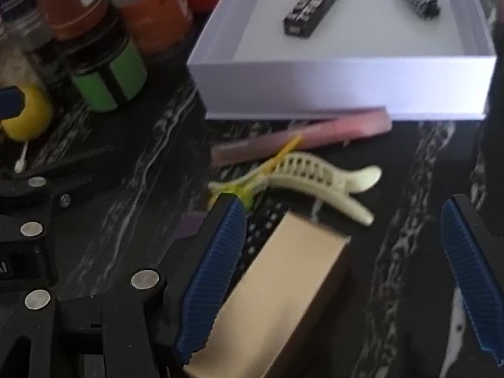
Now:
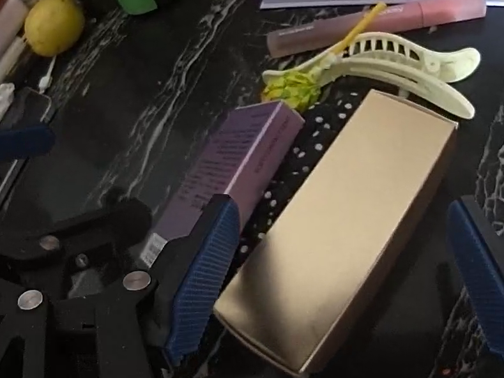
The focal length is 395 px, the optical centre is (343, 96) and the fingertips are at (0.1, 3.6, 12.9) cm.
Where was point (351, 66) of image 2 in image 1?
[277, 180]
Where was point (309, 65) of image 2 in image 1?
[244, 181]
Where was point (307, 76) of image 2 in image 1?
[243, 191]
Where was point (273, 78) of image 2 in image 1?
[216, 190]
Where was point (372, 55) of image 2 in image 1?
[294, 173]
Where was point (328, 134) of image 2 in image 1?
[258, 240]
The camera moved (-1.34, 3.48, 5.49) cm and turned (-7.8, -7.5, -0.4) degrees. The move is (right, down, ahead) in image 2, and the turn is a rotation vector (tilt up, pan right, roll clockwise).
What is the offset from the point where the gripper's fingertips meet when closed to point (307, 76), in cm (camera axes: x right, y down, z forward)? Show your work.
Match in image 1: (243, 191)
Lens distortion: too large to triangulate
Estimated depth: about 18.7 cm
Right of the camera = (x - centre x) * depth / focal length = (307 - 343) * 18.7 / 395 = -1.7 cm
Down from the camera = (y - centre y) * depth / focal length = (76 - 96) * 18.7 / 395 = -0.9 cm
From the fingertips = (right, down, depth) - fingertips = (-1.7, -0.9, 18.7) - (0.1, 3.6, 12.9) = (-1.8, -4.5, 5.8) cm
Between the fingers? no
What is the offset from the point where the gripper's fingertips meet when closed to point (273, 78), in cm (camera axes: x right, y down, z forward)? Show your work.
Match in image 1: (216, 190)
Lens distortion: too large to triangulate
Estimated depth: about 19.6 cm
Right of the camera = (x - centre x) * depth / focal length = (273 - 343) * 19.6 / 395 = -3.5 cm
Down from the camera = (y - centre y) * depth / focal length = (78 - 96) * 19.6 / 395 = -0.9 cm
From the fingertips = (right, down, depth) - fingertips = (-3.5, -0.9, 19.6) - (0.1, 3.6, 12.9) = (-3.6, -4.5, 6.7) cm
Between the fingers? no
